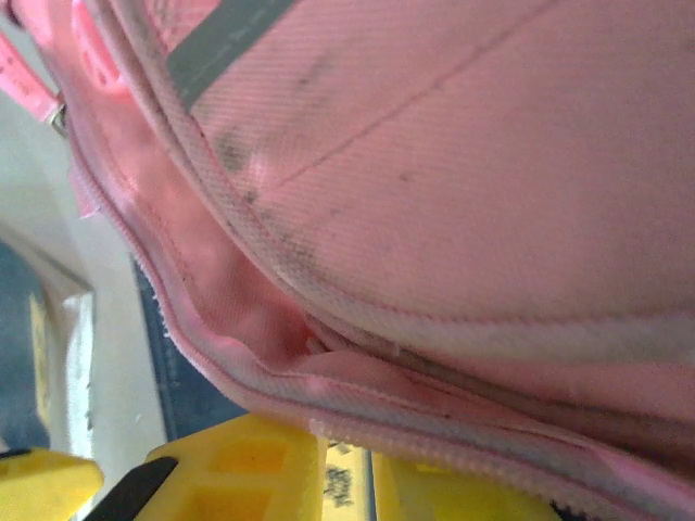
Determine the lateral and vertical displacement of the end effector required to align it with the bag near (404, 217) in the gripper frame.
Answer:
right by 0.4 inches and up by 1.8 inches
Depth reading at the bag near (404, 217)?
Answer:
approx. 3.0 inches
